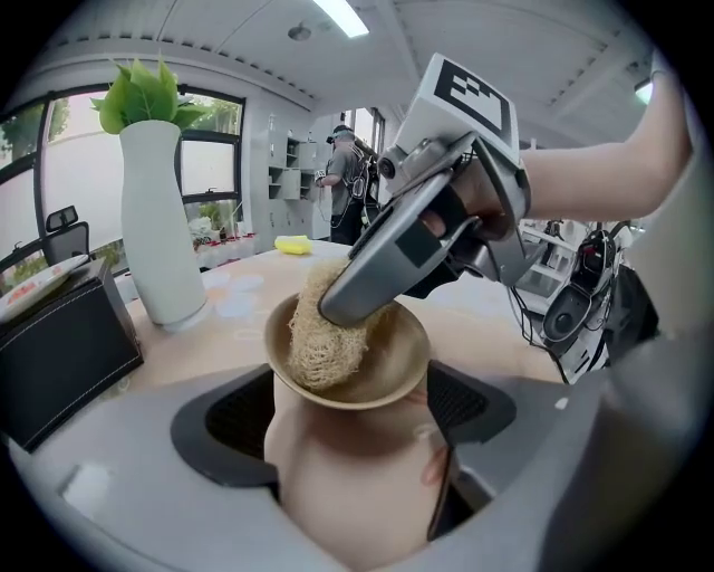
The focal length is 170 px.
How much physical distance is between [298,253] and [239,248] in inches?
84.57

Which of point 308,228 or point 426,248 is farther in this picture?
point 308,228

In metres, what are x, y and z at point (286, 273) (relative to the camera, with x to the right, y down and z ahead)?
(-0.125, -0.017, 0.307)

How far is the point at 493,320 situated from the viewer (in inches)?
8.27

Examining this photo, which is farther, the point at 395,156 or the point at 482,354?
the point at 482,354

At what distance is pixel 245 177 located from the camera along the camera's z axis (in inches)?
78.58

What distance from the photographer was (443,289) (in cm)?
29.2

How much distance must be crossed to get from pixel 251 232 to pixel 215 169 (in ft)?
3.581

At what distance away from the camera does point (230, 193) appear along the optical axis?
2.032 m

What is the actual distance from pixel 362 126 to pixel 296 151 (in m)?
3.761

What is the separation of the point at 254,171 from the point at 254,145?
378 millimetres

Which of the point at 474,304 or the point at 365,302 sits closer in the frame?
the point at 365,302

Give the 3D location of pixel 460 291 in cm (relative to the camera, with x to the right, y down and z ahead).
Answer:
(20.9, 1.8, 29.2)

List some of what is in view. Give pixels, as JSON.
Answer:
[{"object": "tan wooden bowl", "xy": [358, 369]}, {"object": "loofah scrubber", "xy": [324, 334]}]

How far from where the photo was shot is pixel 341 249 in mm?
495

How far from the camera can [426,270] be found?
0.322ft

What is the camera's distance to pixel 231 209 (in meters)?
2.137

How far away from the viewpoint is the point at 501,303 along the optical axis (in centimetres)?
25.7
